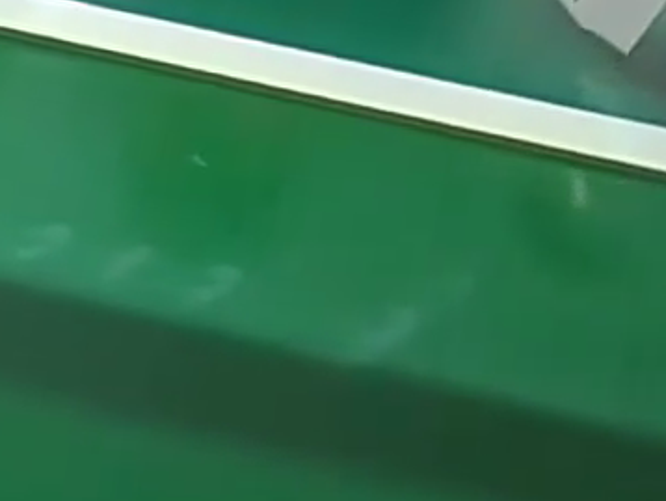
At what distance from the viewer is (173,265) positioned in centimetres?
56.6

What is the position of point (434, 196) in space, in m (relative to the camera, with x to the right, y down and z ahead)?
(0.072, -0.038, 0.887)

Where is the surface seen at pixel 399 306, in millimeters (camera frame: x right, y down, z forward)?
(28, 24, 541)

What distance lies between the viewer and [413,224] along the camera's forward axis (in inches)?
35.02

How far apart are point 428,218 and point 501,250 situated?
0.067m

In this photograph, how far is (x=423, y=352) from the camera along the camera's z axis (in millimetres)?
540

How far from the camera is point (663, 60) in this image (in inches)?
31.95

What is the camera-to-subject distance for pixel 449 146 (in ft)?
2.923

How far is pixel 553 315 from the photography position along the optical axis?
797 mm

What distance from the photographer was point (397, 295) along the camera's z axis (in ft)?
1.777

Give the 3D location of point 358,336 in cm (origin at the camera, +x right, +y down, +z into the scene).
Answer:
(1.1, 3.7, 54.7)

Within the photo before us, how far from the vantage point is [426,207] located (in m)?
0.889

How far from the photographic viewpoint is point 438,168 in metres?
0.891
